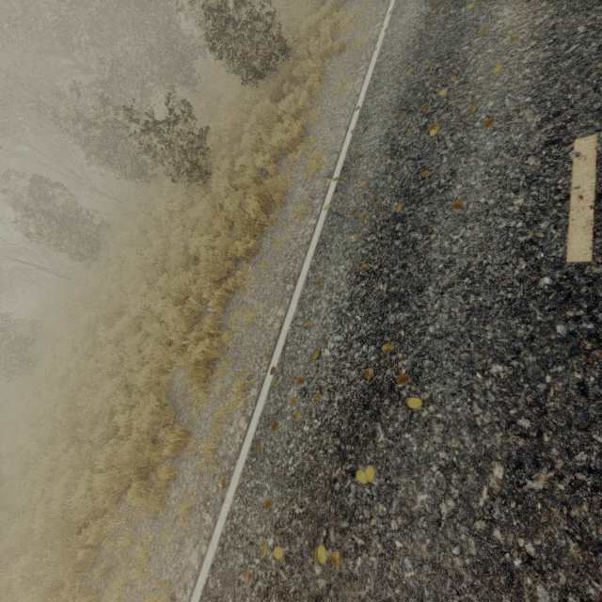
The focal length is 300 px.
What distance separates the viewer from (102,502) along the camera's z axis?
6734 mm

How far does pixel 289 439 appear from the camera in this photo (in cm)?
410

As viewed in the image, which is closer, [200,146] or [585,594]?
[585,594]

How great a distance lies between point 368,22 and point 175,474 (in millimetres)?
11575

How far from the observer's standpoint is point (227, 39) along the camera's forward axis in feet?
28.1

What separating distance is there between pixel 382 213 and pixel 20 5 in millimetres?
18266

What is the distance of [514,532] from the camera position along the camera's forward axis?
2.35 meters

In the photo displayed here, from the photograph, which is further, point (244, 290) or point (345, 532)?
point (244, 290)

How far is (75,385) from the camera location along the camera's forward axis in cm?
1030

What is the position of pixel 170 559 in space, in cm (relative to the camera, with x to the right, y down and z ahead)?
(-210, 416, 485)

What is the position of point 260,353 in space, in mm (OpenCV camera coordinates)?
(-743, 948, 5469)

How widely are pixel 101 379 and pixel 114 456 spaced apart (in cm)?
331

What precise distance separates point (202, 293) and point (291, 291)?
10.5 feet

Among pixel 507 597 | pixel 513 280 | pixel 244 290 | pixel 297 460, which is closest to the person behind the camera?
pixel 507 597

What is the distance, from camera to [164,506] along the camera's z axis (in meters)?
5.46

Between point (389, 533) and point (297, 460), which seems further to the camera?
point (297, 460)

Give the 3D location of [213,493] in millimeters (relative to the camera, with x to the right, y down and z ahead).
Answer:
(-1414, 3093, 4840)

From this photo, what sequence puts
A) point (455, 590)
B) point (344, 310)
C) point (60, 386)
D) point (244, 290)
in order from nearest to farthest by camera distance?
point (455, 590) → point (344, 310) → point (244, 290) → point (60, 386)

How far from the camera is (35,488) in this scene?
357 inches

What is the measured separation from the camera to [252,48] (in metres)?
9.69

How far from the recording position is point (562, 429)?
241 centimetres

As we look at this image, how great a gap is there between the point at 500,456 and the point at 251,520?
10.4 ft

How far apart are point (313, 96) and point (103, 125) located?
10652 mm
